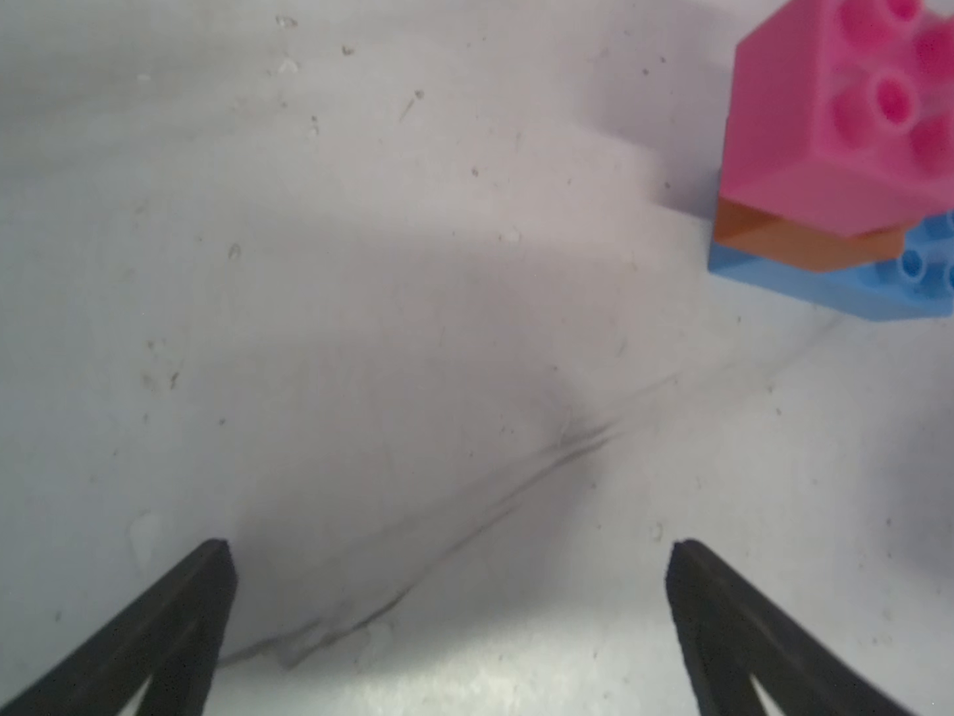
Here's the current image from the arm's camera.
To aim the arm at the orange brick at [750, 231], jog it 6.6 centimeters right and 5.8 centimeters up.
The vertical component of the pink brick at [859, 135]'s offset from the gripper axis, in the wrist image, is 8.0 centimeters up.
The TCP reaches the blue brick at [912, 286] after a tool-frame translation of 12.3 centimeters right, 4.0 centimeters up and 4.8 centimeters forward.
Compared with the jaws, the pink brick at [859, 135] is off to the right.
